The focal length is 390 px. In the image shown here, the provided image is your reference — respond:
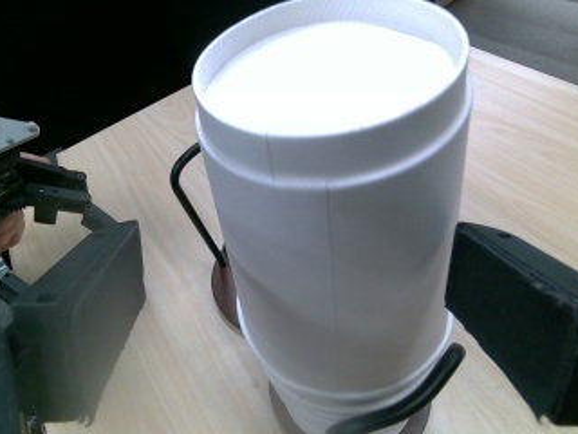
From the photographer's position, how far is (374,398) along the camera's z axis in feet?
0.505

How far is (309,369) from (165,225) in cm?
28.7

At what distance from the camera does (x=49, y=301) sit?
62mm

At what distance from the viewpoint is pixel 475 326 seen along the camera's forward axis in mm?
89

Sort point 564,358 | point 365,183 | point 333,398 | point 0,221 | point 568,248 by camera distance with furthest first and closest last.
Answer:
point 568,248, point 0,221, point 333,398, point 365,183, point 564,358

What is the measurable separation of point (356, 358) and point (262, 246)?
57 mm

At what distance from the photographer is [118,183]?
0.446 metres

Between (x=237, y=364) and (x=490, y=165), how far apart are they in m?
0.297

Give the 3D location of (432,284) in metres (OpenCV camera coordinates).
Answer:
(0.040, 0.019, 0.114)

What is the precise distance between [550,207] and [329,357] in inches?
11.94

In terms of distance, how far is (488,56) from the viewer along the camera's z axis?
19.61 inches

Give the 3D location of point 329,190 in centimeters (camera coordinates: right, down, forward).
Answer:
(0.9, -0.6, 9.3)

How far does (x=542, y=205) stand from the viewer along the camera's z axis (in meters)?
0.354

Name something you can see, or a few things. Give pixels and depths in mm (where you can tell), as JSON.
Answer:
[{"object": "wire posts", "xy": [188, 205]}, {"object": "top cup", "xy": [329, 198], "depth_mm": 94}]

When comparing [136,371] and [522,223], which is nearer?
[136,371]

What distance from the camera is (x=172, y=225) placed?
393 mm

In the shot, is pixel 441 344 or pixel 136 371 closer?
pixel 441 344

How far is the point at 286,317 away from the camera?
130 mm
